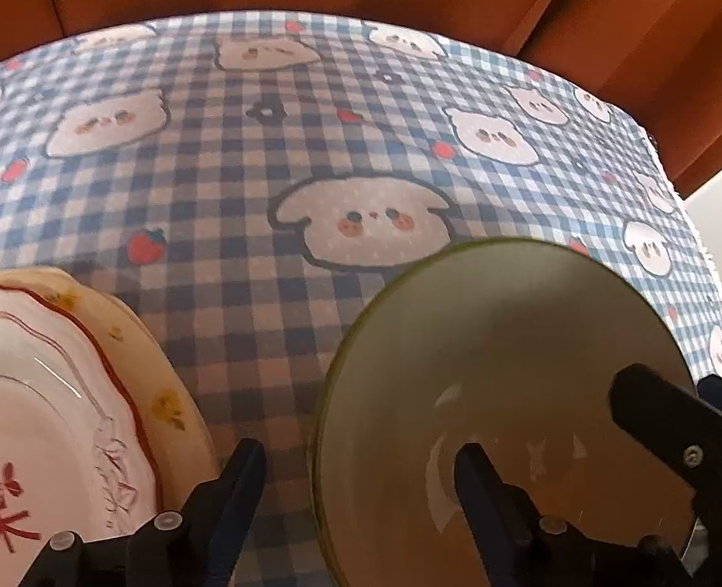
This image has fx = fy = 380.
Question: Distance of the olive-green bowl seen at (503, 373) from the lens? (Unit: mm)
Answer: Close to 121 mm.

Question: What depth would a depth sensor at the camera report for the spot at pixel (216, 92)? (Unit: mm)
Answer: Close to 264 mm.

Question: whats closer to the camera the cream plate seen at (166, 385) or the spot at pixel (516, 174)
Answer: The cream plate seen at (166, 385) is in front.

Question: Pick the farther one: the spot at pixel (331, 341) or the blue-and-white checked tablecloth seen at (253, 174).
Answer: That would be the blue-and-white checked tablecloth seen at (253, 174).

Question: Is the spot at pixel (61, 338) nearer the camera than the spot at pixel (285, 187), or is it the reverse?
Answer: That would be the spot at pixel (61, 338).

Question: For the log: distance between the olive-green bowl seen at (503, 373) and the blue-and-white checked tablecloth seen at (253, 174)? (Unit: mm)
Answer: ~188 mm

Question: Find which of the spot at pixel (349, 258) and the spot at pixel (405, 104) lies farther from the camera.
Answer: The spot at pixel (405, 104) is further away.

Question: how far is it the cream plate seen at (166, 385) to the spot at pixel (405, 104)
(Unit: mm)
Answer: Roughly 304 mm in a straight line.

